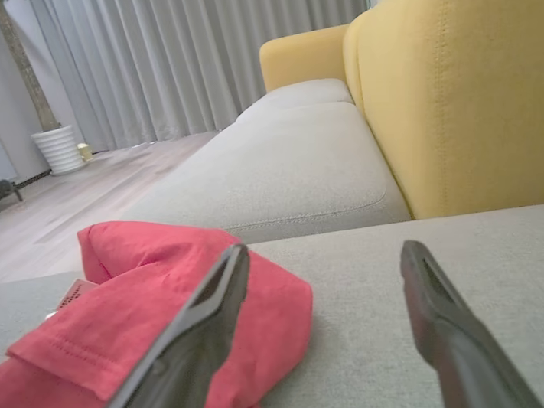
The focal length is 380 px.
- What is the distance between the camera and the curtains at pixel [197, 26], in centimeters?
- 359 cm
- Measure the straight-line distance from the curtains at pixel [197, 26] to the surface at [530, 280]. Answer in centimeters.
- 382 cm
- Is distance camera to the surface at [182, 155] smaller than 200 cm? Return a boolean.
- false
